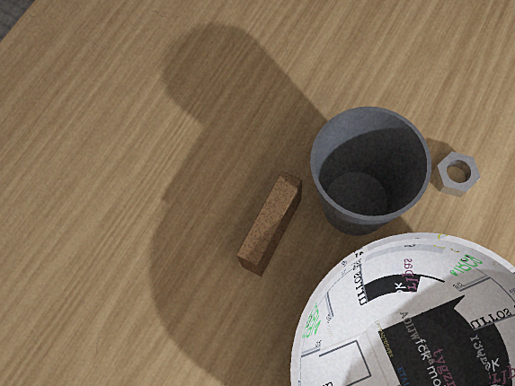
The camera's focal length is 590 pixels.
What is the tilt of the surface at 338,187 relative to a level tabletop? around 0°
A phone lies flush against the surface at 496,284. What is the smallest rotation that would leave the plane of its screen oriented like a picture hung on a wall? around 12°
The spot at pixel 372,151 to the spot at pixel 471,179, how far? around 9.1 cm
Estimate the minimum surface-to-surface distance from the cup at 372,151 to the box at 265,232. around 1.1 cm
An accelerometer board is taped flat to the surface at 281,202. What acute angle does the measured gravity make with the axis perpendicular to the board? around 0°
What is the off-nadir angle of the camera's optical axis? around 17°
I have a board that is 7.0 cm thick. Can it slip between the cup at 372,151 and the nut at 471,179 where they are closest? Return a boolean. false
